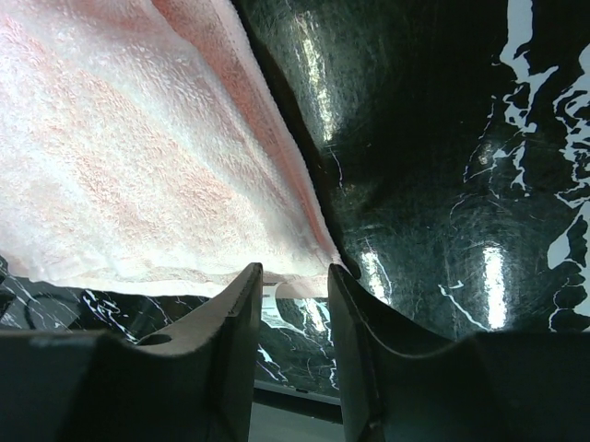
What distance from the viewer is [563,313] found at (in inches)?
5.68

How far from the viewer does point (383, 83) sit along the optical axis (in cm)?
11.6

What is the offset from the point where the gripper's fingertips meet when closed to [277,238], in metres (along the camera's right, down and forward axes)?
(-0.008, -0.013, 0.021)

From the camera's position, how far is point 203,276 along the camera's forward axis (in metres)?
0.218

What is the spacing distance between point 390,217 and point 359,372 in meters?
0.083

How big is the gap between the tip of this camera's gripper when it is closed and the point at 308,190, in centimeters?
3.4

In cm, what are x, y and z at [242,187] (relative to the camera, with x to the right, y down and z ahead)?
(-2.4, -1.6, 15.7)

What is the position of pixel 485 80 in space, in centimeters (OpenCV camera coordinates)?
(5.5, -4.2, 10.5)

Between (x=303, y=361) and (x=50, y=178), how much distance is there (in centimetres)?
19.5

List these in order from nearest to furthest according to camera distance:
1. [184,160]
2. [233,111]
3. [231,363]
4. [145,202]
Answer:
[231,363], [233,111], [184,160], [145,202]

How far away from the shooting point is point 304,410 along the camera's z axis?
300 mm

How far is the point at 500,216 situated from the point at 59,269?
0.301 metres

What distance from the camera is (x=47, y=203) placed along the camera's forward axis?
0.749 ft

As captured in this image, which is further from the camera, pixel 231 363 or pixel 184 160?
pixel 184 160

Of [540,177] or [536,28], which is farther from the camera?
[540,177]

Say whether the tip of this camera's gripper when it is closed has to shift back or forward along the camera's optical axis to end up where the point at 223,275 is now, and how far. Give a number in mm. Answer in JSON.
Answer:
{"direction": "forward", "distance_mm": 60}

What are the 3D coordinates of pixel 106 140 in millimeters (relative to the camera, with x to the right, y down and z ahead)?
(-92, -40, 171)

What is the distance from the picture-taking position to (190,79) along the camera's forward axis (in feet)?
0.437

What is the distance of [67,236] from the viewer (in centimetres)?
24.3

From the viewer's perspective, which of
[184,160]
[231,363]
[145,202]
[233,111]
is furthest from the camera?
[145,202]

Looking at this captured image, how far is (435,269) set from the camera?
15.5 cm

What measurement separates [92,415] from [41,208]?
0.829 feet

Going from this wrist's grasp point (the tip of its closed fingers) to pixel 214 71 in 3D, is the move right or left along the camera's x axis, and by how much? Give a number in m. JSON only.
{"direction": "left", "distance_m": 0.029}

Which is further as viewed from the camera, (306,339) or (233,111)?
(306,339)

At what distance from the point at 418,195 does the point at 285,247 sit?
0.217 ft

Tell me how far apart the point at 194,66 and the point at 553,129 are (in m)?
0.120

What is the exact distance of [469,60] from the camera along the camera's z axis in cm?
10.3
